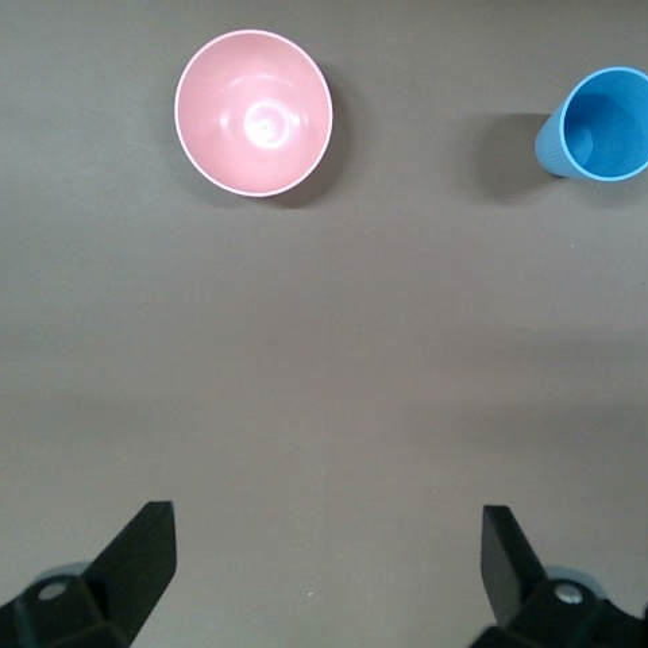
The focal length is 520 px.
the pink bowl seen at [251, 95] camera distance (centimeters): 47.5
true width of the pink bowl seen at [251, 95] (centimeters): 13.5
